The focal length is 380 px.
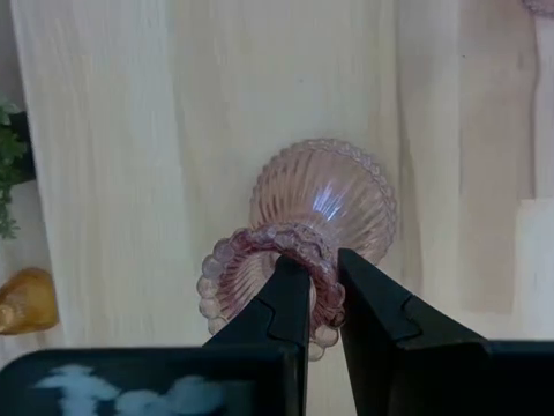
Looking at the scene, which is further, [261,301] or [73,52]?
[73,52]

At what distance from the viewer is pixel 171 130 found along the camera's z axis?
0.192 meters

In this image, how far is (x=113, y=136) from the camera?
201 millimetres

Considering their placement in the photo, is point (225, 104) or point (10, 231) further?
point (10, 231)

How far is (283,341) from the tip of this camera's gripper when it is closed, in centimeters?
5.2

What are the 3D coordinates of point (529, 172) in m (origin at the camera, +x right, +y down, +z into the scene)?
(0.199, -0.028, 0.285)

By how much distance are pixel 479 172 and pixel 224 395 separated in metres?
0.312

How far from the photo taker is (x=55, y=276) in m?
0.225

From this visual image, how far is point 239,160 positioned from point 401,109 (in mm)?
175

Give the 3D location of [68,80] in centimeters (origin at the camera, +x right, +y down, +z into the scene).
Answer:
(-11.1, -6.8, 20.3)

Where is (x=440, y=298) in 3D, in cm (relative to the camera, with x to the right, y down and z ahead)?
(14.1, 7.8, 31.7)

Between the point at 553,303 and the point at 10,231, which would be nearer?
the point at 10,231

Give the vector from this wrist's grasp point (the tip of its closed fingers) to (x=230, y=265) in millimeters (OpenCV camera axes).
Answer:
(-29, -1, 6)

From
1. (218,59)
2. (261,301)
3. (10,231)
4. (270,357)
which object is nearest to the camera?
(270,357)

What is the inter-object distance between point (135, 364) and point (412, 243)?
12.17 inches

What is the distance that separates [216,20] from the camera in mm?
178

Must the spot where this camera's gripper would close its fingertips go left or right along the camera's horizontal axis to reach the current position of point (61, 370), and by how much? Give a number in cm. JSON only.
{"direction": "left", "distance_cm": 3.4}

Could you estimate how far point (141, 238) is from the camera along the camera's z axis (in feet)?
0.678

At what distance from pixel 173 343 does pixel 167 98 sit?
13.3 centimetres

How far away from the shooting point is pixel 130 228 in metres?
0.207

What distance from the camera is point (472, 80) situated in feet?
0.935

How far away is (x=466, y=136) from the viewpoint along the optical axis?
0.958 feet

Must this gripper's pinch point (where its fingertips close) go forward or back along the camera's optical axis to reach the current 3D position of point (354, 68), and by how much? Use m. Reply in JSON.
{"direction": "forward", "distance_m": 0.058}

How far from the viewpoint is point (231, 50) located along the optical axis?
0.586 ft

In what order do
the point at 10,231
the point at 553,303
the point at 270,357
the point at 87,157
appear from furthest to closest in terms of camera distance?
the point at 553,303 → the point at 10,231 → the point at 87,157 → the point at 270,357

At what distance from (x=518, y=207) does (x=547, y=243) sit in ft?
0.122

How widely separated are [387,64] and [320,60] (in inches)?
6.06
